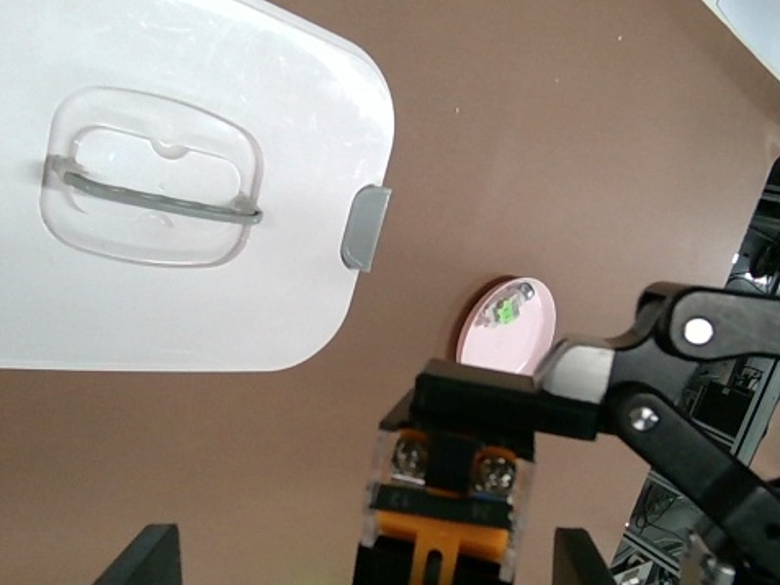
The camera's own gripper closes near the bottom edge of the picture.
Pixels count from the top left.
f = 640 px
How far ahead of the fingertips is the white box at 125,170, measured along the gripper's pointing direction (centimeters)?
~19.8 centimeters
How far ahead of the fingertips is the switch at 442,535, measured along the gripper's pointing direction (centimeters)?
~4.4 centimeters
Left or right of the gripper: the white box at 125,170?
left
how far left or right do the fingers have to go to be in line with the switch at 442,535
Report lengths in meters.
right 0.022 meters
